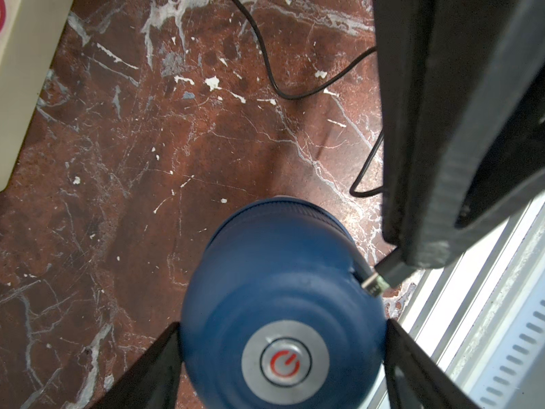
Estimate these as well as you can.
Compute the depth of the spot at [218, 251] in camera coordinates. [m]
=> Its depth is about 0.089 metres.
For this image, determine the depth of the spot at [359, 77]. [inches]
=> Approximately 6.8 inches.
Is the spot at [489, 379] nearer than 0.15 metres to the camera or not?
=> No.
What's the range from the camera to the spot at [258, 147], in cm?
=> Estimated at 17.9 centimetres.
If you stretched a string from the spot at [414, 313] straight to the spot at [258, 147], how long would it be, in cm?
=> Estimated: 19.1 centimetres.
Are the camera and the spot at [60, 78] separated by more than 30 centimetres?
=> No.
